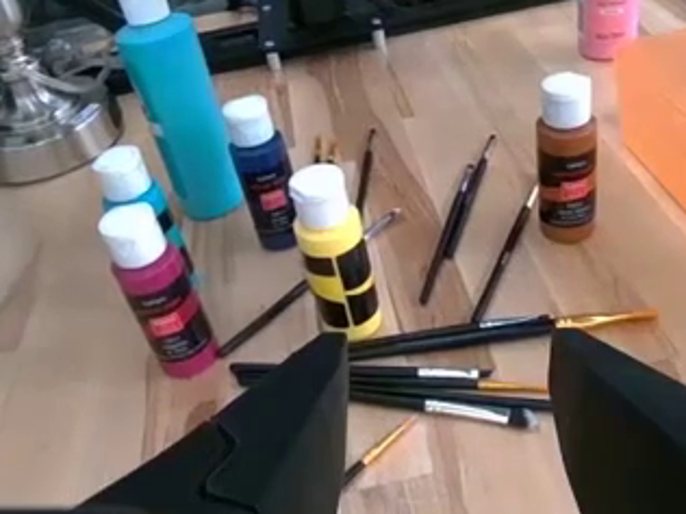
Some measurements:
### Which is farther away in this picture, the point at x=305, y=259 or the point at x=157, y=476?
point at x=305, y=259

### Is the point at x=250, y=361 nearer than 200 mm to the camera or not? (Y/N)
N.

### The point at x=170, y=400 further away than the point at x=511, y=142? (Y/N)
N.

### When you look at this picture and think about how far things are from the camera, which would you say is nearer, the point at x=205, y=217 or the point at x=580, y=265?
point at x=580, y=265

